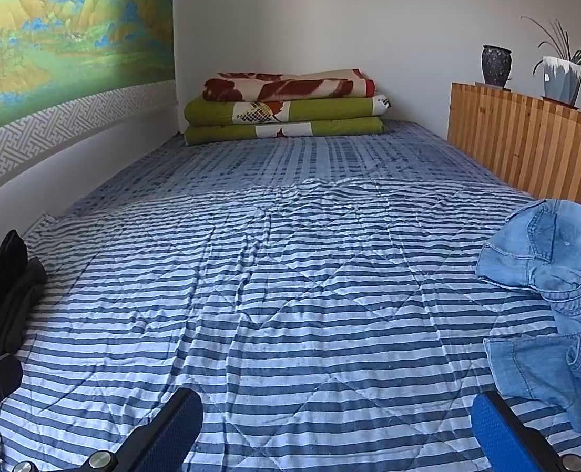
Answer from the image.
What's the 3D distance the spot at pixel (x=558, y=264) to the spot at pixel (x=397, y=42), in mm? 1450 mm
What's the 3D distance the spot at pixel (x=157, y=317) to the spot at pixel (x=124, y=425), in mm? 150 mm
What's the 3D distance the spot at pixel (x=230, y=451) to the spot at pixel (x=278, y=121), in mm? 1199 mm
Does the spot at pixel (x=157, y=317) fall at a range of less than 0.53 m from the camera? Yep
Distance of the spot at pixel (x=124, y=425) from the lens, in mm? 240 mm
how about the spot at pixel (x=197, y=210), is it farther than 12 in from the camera Yep
